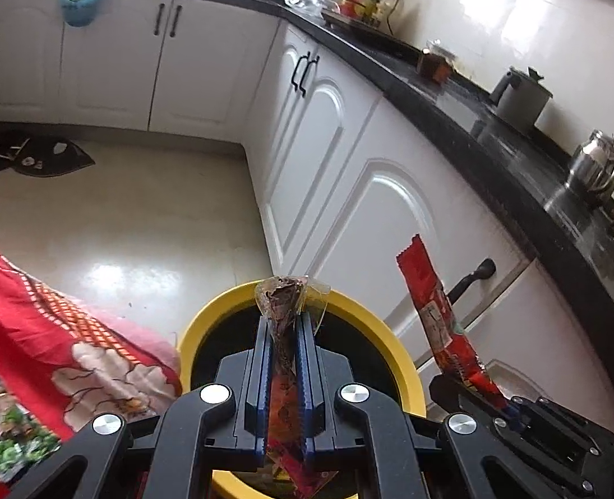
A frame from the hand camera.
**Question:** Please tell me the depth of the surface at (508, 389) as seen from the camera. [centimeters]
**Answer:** 30.4

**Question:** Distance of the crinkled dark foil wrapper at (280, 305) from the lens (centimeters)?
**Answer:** 11.3

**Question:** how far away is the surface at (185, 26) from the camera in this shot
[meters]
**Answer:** 1.012

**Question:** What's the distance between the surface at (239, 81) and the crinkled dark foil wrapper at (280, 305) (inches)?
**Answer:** 52.9

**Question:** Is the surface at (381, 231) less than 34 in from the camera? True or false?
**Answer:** True.

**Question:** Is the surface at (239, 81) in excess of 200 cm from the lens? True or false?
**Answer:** False.

